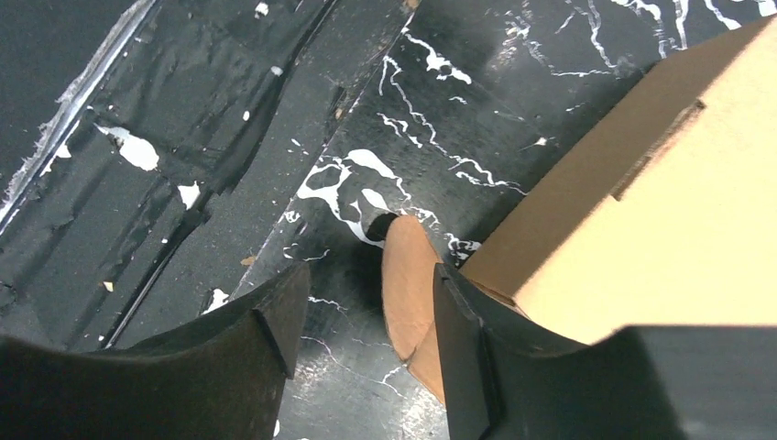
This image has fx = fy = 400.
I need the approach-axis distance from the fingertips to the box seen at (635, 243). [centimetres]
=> Looking down the gripper's axis, the fingertips are behind the box by 1.6 centimetres.
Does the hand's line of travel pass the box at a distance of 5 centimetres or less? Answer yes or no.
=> no
